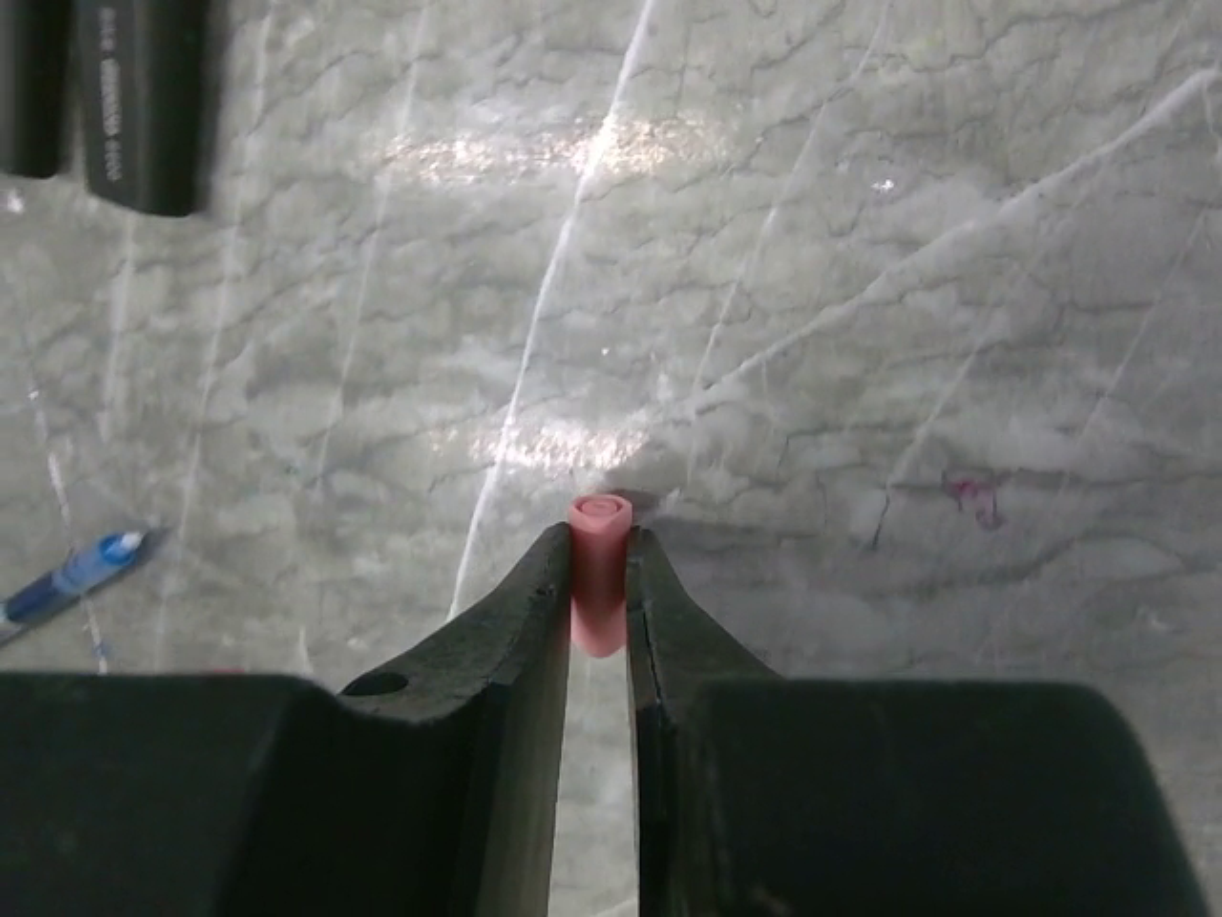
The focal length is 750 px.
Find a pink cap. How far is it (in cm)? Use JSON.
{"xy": [600, 516], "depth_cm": 13.9}
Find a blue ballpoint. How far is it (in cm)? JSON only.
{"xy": [86, 568], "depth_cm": 19.8}
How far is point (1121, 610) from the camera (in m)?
0.13
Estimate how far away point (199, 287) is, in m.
0.17
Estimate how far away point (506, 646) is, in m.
0.09
